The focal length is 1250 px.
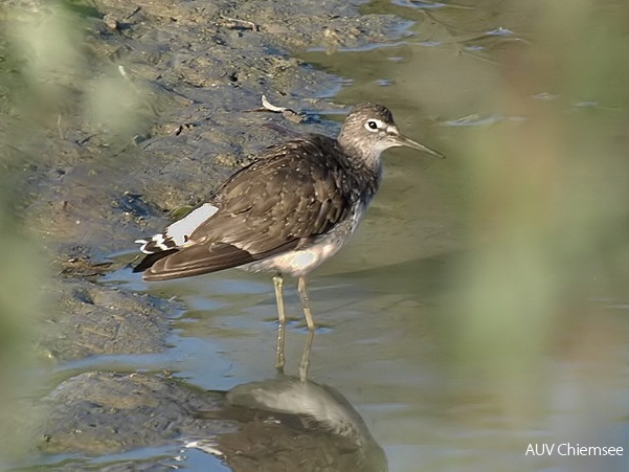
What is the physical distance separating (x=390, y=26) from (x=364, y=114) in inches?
164

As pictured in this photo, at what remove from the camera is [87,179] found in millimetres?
8717

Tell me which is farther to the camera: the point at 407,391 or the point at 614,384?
the point at 407,391

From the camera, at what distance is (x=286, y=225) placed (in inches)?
277

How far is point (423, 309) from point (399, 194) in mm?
2087

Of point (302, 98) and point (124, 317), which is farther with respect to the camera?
point (302, 98)

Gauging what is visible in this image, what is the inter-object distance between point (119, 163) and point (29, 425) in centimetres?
397

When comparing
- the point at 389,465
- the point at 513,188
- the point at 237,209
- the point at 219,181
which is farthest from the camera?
the point at 219,181

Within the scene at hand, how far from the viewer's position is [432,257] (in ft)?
25.7

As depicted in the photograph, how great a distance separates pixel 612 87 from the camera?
2692mm

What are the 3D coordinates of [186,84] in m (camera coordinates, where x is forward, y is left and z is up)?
(10.47, 1.07, 1.27)

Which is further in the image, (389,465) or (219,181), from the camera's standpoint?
(219,181)

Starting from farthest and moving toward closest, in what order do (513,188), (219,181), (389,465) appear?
(219,181) > (389,465) > (513,188)

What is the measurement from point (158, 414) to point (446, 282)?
205cm

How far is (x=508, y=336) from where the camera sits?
2643 millimetres

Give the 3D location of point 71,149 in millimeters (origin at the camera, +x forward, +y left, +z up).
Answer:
(8967, 1738, 622)

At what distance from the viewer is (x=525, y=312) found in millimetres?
2614

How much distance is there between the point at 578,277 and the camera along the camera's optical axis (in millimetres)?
3470

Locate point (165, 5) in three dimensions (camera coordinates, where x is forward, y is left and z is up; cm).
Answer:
(1166, 138, 214)

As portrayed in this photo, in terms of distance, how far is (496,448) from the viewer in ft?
17.5

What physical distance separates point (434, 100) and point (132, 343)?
5367 millimetres

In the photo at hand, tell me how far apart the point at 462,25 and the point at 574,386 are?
940cm

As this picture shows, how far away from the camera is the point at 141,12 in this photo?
11.4m
